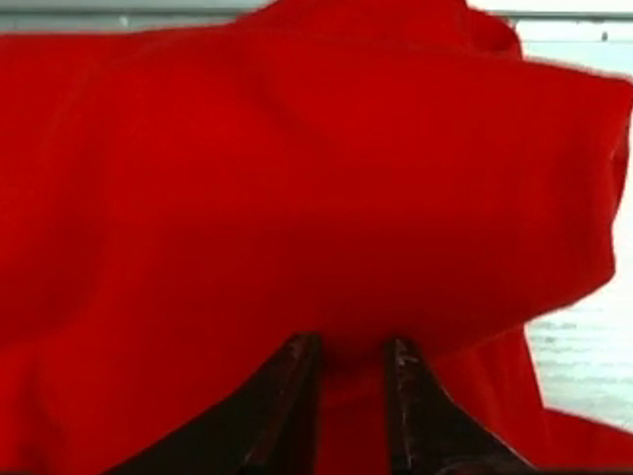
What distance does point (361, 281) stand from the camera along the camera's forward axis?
150 mm

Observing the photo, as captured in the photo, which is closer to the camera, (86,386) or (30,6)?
(86,386)

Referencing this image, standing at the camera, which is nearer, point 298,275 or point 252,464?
point 252,464

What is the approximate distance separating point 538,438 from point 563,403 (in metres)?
0.03

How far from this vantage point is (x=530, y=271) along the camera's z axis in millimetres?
144

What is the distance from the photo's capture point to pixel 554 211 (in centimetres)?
14.3

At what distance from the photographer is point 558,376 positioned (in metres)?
0.22

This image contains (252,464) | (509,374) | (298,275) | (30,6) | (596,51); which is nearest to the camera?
(252,464)

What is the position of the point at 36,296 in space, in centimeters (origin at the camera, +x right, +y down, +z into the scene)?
(-6.1, 1.3, 17.2)

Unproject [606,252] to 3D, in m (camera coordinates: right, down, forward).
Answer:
(0.056, 0.003, 0.143)

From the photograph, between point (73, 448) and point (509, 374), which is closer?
point (73, 448)

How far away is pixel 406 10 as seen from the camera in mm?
206

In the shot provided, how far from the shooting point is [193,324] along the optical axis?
0.525ft

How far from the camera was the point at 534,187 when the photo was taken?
14.4 cm

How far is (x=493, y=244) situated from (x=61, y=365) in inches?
3.79

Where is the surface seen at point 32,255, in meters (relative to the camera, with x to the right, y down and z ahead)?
(-0.062, 0.004, 0.171)

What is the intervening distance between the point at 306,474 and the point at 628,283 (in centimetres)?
13.5

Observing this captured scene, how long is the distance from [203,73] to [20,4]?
0.14 m

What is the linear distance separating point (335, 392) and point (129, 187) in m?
0.06

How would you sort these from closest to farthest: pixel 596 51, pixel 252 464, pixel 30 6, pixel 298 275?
pixel 252 464 → pixel 298 275 → pixel 596 51 → pixel 30 6

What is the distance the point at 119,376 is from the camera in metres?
0.16

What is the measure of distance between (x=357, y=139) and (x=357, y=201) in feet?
0.04

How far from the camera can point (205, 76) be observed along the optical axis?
0.16m
